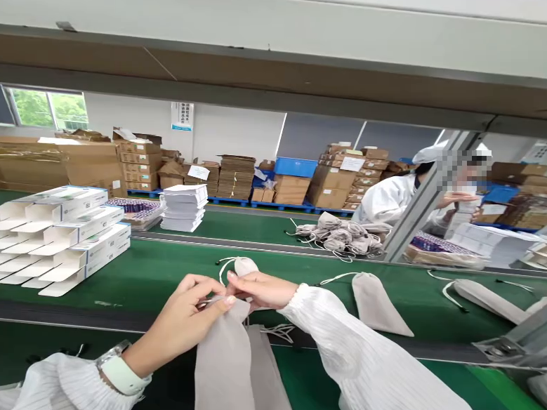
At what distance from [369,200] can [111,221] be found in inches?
43.59

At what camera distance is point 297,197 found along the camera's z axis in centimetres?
347.9

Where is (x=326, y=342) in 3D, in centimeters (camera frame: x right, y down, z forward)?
(5.8, 19.9, 22.8)

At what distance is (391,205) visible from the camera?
111.1 centimetres

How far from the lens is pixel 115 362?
145 mm

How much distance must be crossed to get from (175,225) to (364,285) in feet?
1.82

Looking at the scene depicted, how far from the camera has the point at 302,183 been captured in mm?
3414

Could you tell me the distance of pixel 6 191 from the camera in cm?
83.2

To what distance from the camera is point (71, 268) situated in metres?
0.34

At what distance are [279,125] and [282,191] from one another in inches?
71.37

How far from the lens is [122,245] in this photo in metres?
0.48

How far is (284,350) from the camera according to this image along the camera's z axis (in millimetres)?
298

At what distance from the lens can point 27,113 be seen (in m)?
6.24

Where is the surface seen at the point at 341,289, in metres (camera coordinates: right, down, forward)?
(0.157, 0.261, 0.516)

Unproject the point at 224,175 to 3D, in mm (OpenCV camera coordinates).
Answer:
(-720, -566, 3201)
